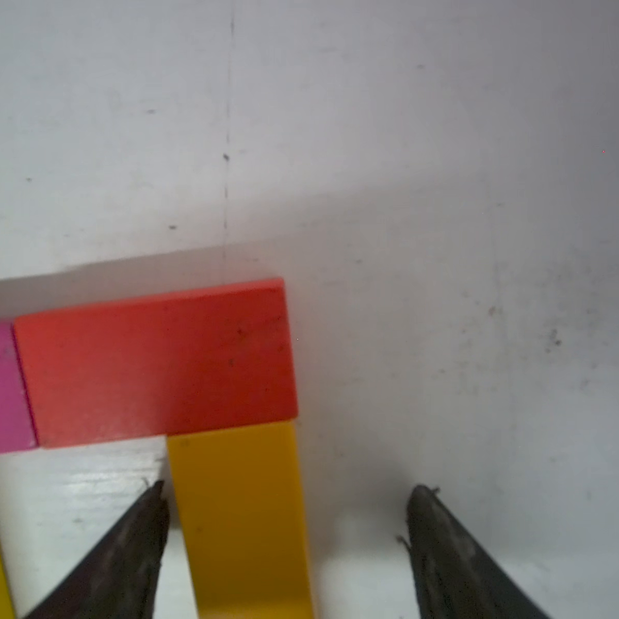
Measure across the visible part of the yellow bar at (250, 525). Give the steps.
Actual size ≈ 2.9 cm
Edges: (183, 534), (304, 519)
Size in pixels = sqrt((304 - 183)^2 + (534 - 519)^2) = 122 px
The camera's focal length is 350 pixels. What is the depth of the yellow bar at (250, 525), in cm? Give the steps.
Depth = focal length * actual size / size in pixels = 350 * 2.9 / 122 = 8.3 cm
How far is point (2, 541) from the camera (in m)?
0.102
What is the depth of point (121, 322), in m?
0.076
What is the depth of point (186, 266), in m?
0.088
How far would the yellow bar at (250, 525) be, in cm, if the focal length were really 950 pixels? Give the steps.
Depth = focal length * actual size / size in pixels = 950 * 2.9 / 122 = 22.6 cm
